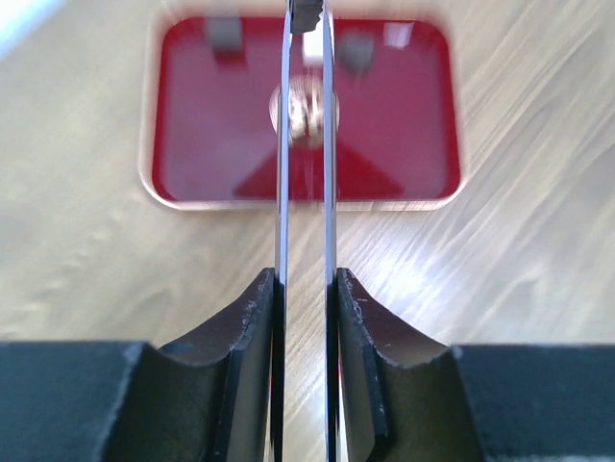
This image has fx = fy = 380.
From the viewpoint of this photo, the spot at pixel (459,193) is 30 centimeters away.
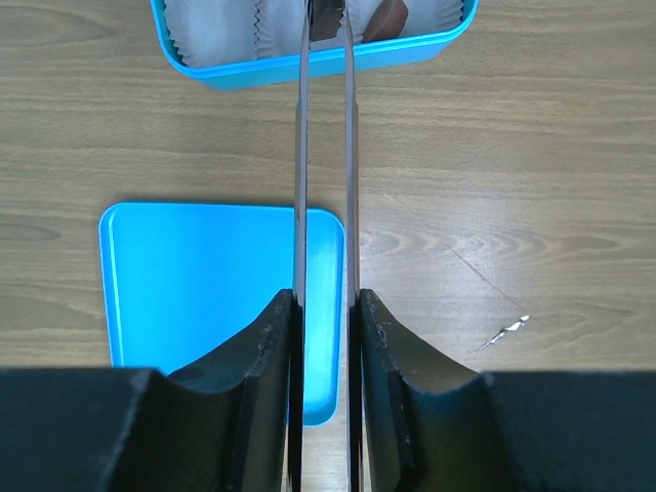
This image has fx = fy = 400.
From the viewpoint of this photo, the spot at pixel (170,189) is 30 centimeters away.
